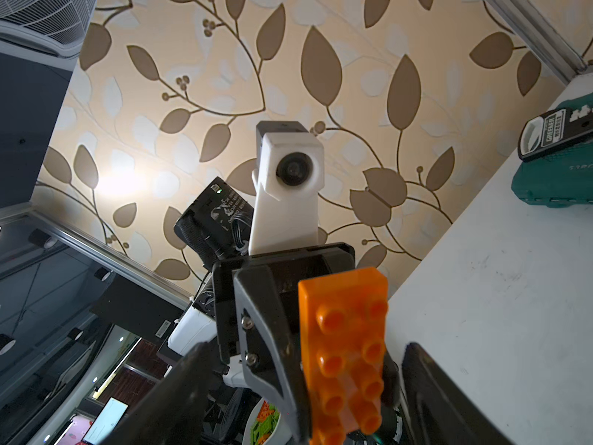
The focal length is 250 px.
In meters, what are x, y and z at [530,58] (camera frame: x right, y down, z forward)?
(0.558, -0.366, 0.559)

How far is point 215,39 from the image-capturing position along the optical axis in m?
0.575

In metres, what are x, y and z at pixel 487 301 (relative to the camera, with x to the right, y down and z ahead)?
(0.341, 0.131, 0.429)

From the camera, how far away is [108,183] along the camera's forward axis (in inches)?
27.02

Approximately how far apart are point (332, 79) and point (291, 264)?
1.815 ft

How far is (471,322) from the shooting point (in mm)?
438

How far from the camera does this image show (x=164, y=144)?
651 mm

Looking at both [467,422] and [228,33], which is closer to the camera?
[467,422]

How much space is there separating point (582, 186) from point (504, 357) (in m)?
0.262

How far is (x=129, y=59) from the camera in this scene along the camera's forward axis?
1.944 ft

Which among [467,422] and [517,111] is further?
[517,111]

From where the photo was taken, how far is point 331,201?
68.8 cm

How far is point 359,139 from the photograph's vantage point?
0.633m

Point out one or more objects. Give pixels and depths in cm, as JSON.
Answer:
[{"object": "teal tool case", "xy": [584, 169], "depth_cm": 34.7}]

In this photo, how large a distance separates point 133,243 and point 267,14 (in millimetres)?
662

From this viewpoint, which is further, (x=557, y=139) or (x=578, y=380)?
(x=557, y=139)

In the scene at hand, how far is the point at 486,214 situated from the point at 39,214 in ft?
3.681

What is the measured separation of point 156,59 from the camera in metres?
0.591
